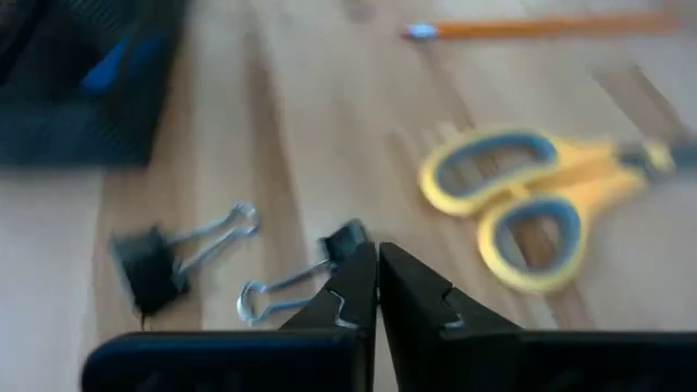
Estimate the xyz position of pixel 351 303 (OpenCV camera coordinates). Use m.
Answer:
(0.000, 0.020, 0.066)

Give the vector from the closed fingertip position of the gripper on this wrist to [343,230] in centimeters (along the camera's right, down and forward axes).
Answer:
(-1.3, -0.5, 4.8)

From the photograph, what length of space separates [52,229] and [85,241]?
18 millimetres

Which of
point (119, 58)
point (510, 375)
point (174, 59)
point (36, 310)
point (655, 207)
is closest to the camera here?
point (510, 375)

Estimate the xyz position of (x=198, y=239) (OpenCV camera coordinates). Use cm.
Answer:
(-6.9, 1.8, 16.1)

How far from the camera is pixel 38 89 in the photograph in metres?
0.17

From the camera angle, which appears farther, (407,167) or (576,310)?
(407,167)

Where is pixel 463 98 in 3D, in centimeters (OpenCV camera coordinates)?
(6.5, -5.8, 20.4)

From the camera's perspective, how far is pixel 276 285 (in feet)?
0.49

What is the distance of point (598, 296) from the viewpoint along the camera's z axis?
0.15 meters

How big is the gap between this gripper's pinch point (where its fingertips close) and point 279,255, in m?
0.06

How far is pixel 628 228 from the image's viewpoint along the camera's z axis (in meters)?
0.16

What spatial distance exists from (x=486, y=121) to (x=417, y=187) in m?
0.06

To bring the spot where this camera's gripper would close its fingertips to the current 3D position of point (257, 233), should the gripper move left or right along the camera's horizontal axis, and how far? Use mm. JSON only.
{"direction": "left", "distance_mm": 53}

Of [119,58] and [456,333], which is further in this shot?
[119,58]

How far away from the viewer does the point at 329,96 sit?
204 mm

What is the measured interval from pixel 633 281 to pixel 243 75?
0.23 meters

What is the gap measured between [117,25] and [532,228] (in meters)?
0.26

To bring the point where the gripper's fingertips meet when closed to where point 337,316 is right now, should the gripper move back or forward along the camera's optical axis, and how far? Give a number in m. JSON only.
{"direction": "back", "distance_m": 0.048}

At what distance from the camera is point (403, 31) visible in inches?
9.17

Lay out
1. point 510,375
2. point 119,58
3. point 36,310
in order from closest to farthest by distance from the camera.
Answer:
point 510,375
point 36,310
point 119,58

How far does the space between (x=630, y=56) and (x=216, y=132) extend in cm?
25.9

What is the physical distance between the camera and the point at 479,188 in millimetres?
166

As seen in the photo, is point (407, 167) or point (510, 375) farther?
point (407, 167)

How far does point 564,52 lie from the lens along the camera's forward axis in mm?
224

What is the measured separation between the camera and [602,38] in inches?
9.09

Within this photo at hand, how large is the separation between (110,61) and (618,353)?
0.788 feet
